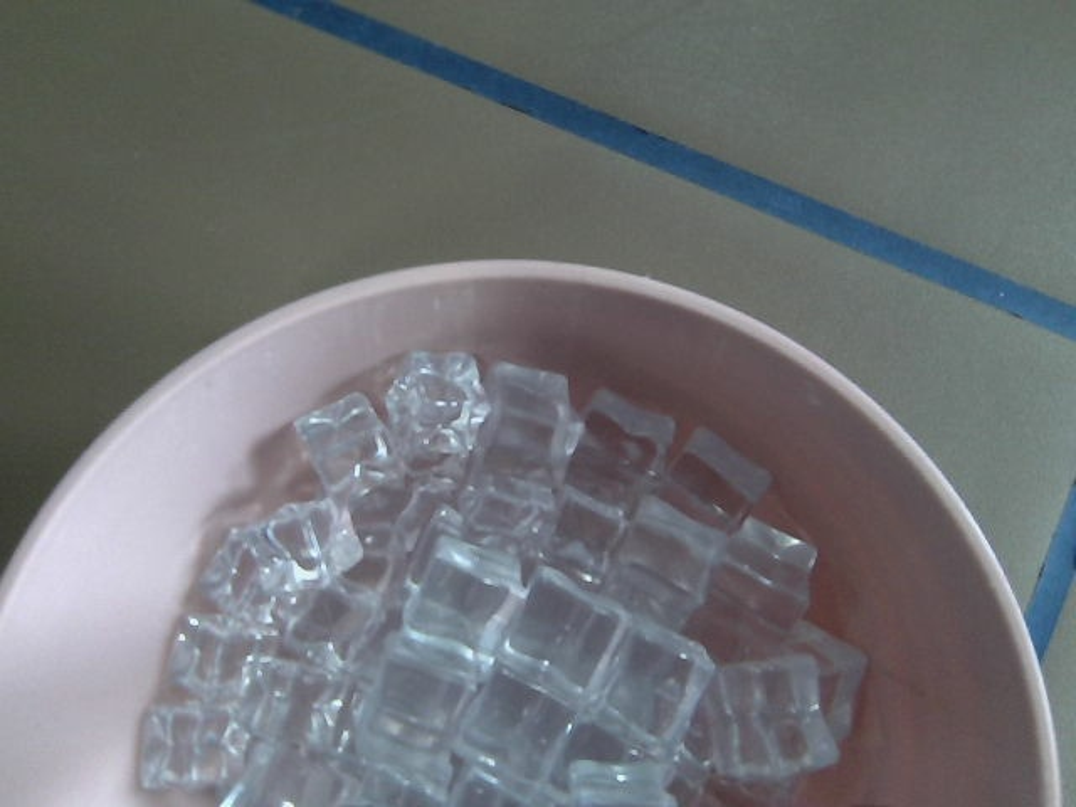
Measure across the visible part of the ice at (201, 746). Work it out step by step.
Real span ~ 2.4 cm
Edges: (142, 746), (244, 746)
Apparent span = 244 - 142 = 102 px
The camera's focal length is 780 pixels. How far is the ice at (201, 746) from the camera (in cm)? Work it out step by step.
Depth = focal length * real span / apparent span = 780 * 2.4 / 102 = 18.4 cm
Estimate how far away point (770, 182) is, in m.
0.247
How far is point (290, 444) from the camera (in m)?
0.191
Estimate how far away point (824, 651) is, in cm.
18.9
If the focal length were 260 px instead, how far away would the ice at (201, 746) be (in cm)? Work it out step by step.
Depth = focal length * real span / apparent span = 260 * 2.4 / 102 = 6.1 cm
